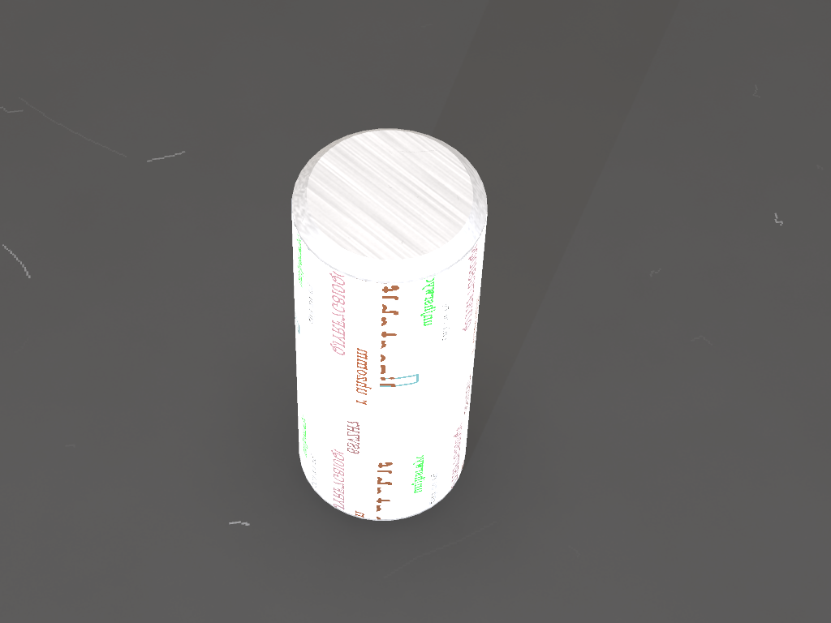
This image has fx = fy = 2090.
pixel (74, 108) compared to pixel (469, 260), nearer: Pixel (469, 260).
the can located at (385, 319) depth estimate: 56.6 cm.
pixel (226, 58) camera depth: 77.1 cm.
distance camera to pixel (223, 5): 78.6 cm.
pixel (415, 498) camera depth: 64.7 cm.
pixel (389, 414) distance from lens: 60.4 cm.
real distance the can located at (385, 319) to pixel (223, 5): 25.8 cm.
pixel (469, 260) / pixel (441, 305) distance: 1.5 cm.
